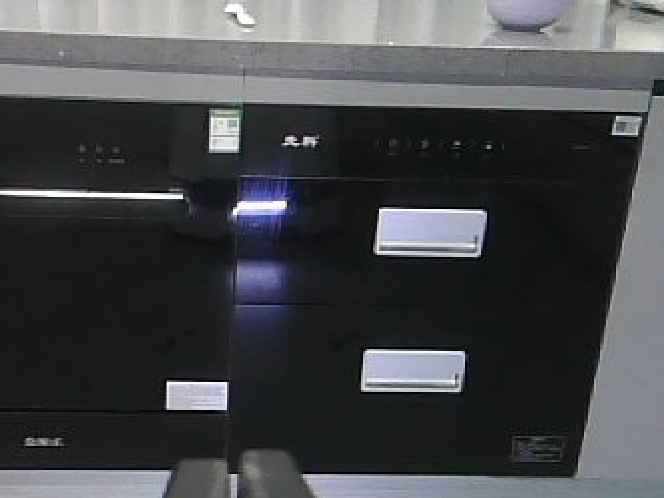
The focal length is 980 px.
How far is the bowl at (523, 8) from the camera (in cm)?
149.4
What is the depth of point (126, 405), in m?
1.56
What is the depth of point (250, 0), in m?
1.77
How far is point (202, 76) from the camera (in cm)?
136.4
